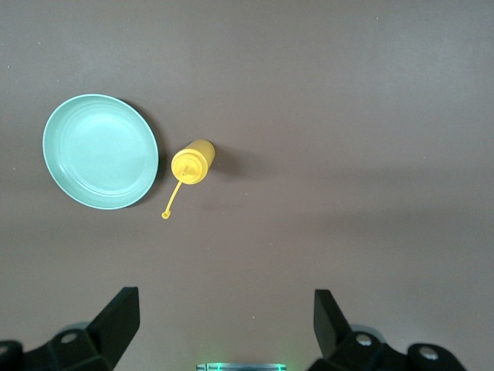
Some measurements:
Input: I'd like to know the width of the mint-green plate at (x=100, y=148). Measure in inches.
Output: 7.8
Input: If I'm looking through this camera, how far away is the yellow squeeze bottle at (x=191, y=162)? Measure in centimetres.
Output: 37.9
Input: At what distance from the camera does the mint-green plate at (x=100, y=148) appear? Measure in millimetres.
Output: 526
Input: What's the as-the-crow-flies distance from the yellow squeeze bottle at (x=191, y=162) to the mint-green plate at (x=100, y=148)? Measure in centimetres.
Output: 24.2
